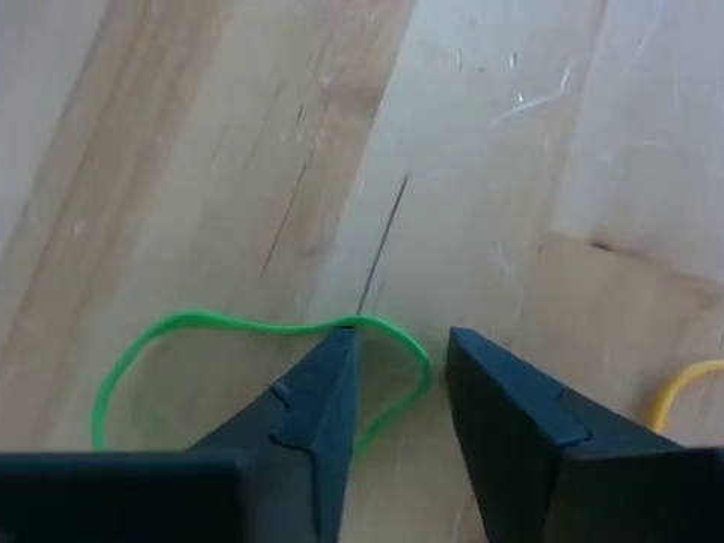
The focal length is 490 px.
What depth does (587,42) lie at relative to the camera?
0.120 m

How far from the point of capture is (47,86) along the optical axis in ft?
0.396

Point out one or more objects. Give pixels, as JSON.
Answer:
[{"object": "green rubber band", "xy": [254, 362]}]

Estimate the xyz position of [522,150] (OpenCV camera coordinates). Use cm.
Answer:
(3.8, -2.9, 11.5)

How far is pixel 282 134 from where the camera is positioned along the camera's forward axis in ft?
0.385

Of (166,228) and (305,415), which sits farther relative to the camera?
(166,228)

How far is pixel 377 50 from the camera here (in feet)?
0.395

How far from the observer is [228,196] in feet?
0.378

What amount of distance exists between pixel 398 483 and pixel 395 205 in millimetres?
61

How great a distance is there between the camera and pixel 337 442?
75 mm

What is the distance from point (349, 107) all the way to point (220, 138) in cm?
3.2

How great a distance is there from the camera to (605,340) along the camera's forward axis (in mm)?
108

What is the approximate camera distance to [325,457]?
0.214 feet

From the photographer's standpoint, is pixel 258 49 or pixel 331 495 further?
pixel 258 49

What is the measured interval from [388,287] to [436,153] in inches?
1.33

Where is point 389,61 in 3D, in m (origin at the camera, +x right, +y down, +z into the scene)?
(0.007, -0.052, 0.120)

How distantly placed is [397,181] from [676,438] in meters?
0.082
